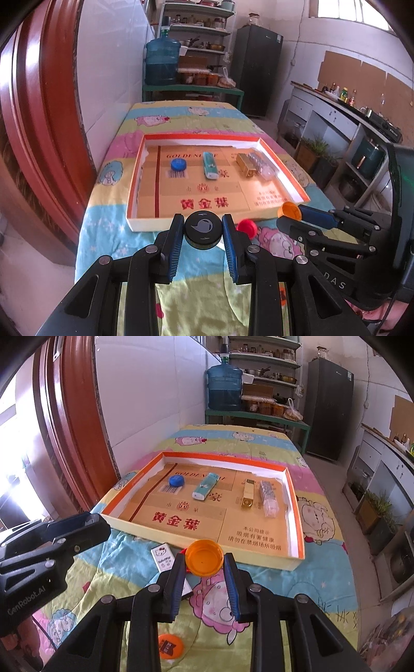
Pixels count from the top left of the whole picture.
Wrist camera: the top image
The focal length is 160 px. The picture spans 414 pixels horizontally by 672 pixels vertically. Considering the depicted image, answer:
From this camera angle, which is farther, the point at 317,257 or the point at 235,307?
the point at 235,307

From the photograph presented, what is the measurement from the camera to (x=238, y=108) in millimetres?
1280

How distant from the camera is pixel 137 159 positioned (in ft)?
0.90

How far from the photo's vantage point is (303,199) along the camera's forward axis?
0.26m

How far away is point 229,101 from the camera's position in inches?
89.92

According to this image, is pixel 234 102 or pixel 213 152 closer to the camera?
pixel 213 152

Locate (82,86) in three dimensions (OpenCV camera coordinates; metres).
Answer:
(-0.228, -0.169, 0.196)

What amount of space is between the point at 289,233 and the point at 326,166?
1.32 m

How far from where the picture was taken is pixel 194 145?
1.266 feet

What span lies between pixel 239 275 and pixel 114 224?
0.20 m

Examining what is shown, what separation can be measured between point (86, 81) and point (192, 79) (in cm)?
108.3

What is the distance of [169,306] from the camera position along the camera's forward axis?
0.430ft

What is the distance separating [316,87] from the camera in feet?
4.64

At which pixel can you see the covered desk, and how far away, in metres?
[108,233], 0.188 metres

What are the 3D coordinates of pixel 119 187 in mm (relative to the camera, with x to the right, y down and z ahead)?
(-150, 19, 255)

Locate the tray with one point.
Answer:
(145, 224)

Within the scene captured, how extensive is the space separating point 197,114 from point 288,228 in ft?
1.75

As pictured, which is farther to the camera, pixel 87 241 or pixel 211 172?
pixel 211 172

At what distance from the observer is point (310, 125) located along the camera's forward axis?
1208 millimetres

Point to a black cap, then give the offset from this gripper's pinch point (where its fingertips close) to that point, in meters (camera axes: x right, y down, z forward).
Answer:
(203, 230), offset (0.000, 0.004, -0.020)
